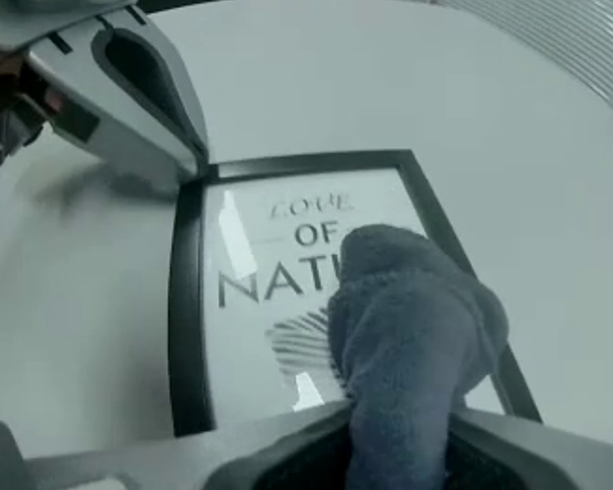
### Along the optical axis, what's the offset from the dark cloth seen at <414, 325> to the point at <440, 87> in mm? Tell me briefly.
192 millimeters, approximately.

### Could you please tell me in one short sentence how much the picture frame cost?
Sorry, I can't tell the frame's price from the photo.

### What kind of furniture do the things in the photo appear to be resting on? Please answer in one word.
Table

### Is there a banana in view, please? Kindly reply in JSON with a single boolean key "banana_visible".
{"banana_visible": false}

